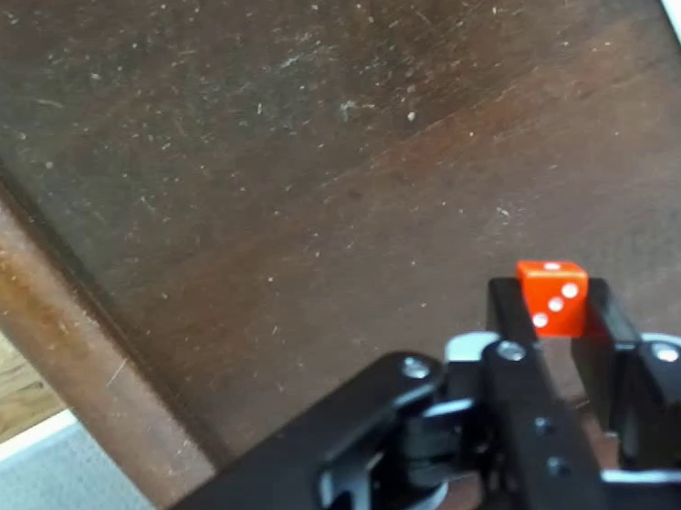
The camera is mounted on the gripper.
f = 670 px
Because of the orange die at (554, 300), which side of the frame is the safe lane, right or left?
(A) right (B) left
(B) left
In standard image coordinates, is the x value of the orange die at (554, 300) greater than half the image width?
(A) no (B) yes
(B) yes
